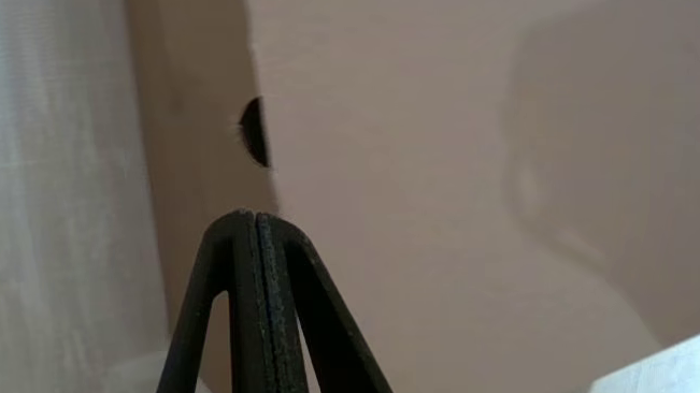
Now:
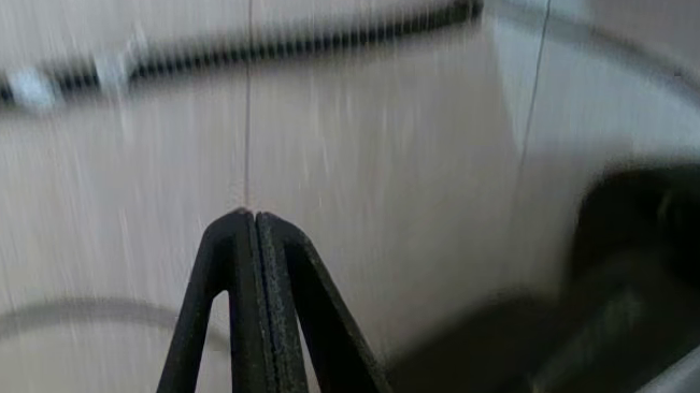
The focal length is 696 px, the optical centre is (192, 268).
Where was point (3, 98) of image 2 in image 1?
out of view
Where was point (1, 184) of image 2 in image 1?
out of view
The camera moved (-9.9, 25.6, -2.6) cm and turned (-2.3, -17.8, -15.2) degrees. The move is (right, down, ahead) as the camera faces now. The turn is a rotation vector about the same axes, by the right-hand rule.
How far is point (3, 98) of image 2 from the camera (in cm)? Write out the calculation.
Match in image 1: out of view, so can't triangulate
Estimated depth ≈ 50.1 cm
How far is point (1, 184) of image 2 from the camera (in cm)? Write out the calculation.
Match in image 1: out of view, so can't triangulate
Estimated depth ≈ 52.6 cm
